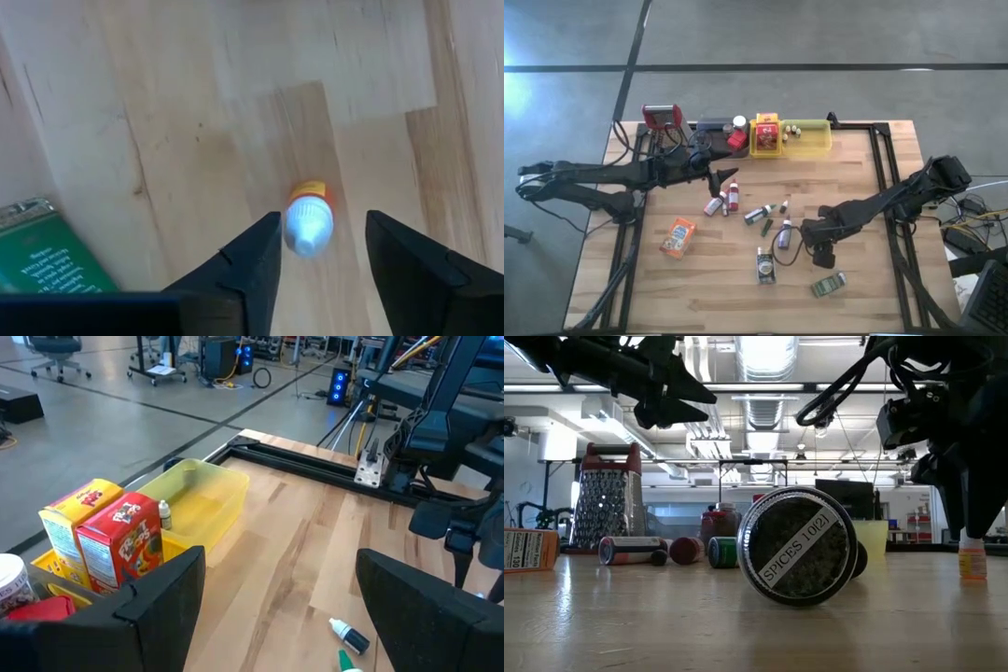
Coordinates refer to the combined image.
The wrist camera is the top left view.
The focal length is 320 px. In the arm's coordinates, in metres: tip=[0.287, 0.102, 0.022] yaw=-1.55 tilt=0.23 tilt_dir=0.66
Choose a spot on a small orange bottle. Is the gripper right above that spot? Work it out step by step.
Small orange bottle: at (308, 220)
Spot straight below the gripper: (330, 227)
Gap right in the image ≈ -0.007 m
Gap up in the image ≈ 0.004 m
Image right, in the arm's axes = (cos(yaw), sin(yaw)) = (cos(-1.55), sin(-1.55)) = (0.021, -1.000)
Image up, in the arm's axes = (-sin(yaw), cos(yaw)) = (1.000, 0.021)
Move = gap right × image right + gap up × image up = -0.007 × (0.021, -1.000) + 0.004 × (1.000, 0.021) = (0.004, 0.007) m
New position = tip + move = (0.287, 0.102) + (0.004, 0.007) = (0.291, 0.109) m
Length of the move = √(0.004² + 0.007²) = 0.008 m
Lined up (within 0.02 m)? 0.008 < 0.02, so yes
